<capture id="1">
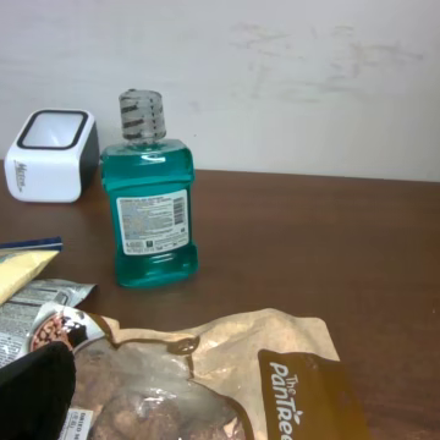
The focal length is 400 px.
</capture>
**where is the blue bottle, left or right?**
left

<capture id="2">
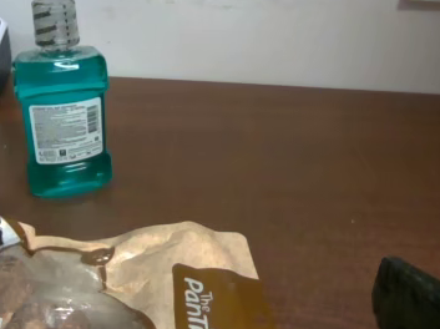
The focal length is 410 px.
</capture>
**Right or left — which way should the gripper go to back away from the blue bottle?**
right

